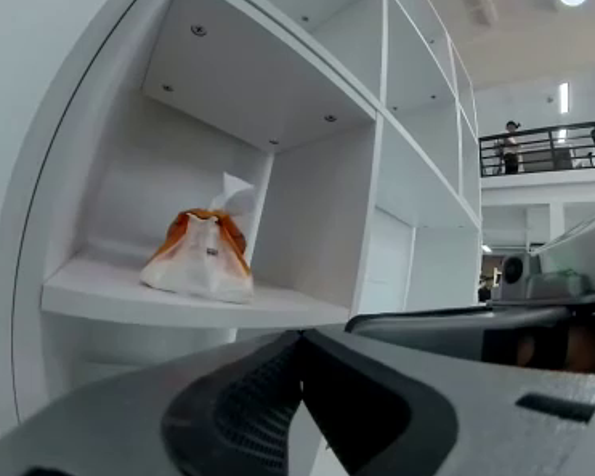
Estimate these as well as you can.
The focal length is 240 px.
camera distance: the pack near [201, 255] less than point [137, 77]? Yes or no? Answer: yes
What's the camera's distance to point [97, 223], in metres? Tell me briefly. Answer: The distance between the lens and point [97, 223] is 0.279 m.
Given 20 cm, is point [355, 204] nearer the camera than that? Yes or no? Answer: no
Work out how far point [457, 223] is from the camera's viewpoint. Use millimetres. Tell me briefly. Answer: Point [457, 223] appears at a camera distance of 703 mm.
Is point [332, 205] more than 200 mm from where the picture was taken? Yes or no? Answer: yes
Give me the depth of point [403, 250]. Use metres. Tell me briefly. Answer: Measured from the camera, point [403, 250] is 0.852 m away.
